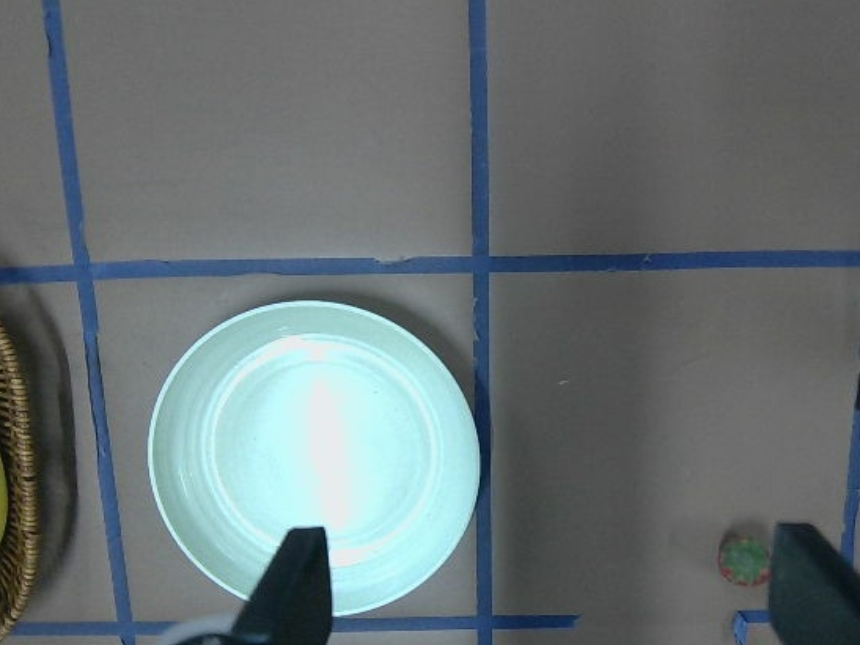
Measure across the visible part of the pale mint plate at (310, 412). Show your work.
Physical size ≈ 19.8 cm
Edges: (152, 426), (478, 484)
Size in pixels = √((478 − 152)² + (484 − 426)²) = 331 px
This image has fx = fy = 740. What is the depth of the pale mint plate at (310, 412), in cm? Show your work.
Depth = focal length × physical size / size in pixels = 740 × 19.8 / 331 = 44.3 cm
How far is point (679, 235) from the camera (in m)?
0.440
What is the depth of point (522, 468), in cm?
46.7
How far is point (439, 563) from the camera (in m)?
0.453
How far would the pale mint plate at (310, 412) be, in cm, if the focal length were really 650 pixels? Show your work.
Depth = focal length × physical size / size in pixels = 650 × 19.8 / 331 = 38.9 cm
